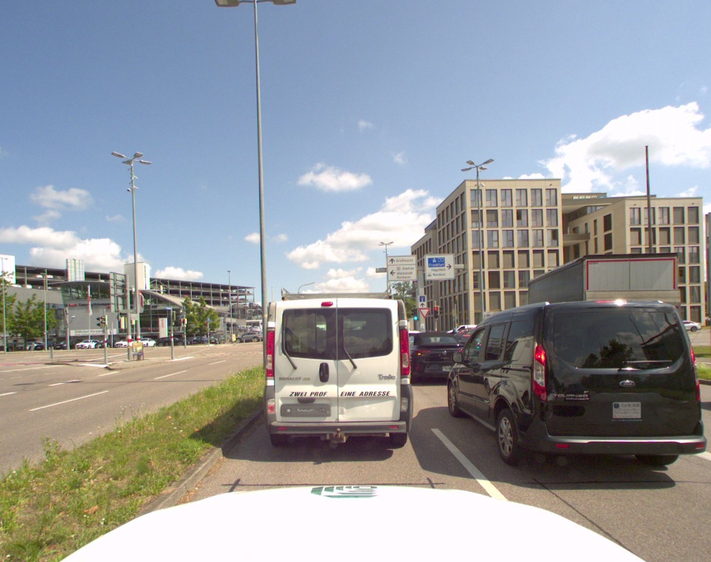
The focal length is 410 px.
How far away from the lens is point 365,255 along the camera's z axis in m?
28.9

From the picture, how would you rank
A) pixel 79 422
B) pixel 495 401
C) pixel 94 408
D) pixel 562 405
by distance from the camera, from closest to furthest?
pixel 562 405 → pixel 495 401 → pixel 79 422 → pixel 94 408

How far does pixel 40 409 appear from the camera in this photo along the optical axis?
28.5 ft

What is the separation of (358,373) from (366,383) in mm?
148

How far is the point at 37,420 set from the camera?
24.0ft

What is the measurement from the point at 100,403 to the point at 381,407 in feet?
25.8

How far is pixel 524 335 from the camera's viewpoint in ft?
14.5

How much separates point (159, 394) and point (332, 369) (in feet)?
24.8

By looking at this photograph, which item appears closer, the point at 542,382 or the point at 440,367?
the point at 542,382

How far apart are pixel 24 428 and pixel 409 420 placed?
6.81 meters

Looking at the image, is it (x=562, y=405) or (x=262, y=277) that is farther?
(x=262, y=277)

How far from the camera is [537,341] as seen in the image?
423cm

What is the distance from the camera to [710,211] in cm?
1832

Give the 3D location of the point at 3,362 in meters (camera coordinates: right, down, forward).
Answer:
(-30.37, 6.92, 33.21)

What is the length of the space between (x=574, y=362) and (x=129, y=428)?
581 centimetres

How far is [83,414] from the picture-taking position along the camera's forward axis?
7.71 metres

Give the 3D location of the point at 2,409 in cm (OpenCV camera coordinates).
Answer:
(-831, 297, 892)

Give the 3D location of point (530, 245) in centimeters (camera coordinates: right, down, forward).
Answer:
(3007, -573, 7322)

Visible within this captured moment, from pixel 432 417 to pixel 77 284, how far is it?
3254 inches

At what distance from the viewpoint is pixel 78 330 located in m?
69.7

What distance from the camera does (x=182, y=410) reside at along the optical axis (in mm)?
6802

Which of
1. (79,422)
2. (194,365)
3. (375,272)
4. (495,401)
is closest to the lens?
(495,401)
